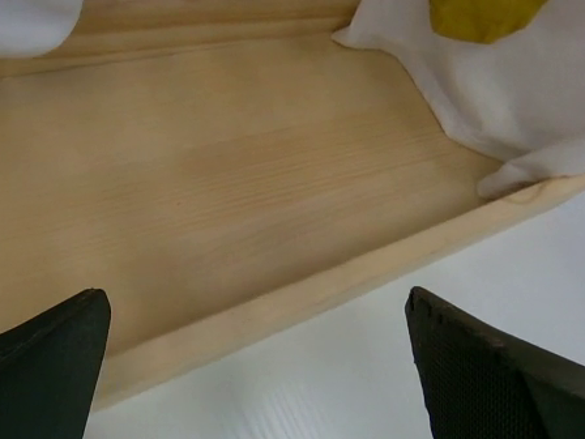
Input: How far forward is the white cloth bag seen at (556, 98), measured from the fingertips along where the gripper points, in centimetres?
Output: 24.2 cm
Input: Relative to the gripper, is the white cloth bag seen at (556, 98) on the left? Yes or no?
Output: no
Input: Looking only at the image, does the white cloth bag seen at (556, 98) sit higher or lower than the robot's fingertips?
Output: higher
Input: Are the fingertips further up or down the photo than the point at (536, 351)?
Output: up
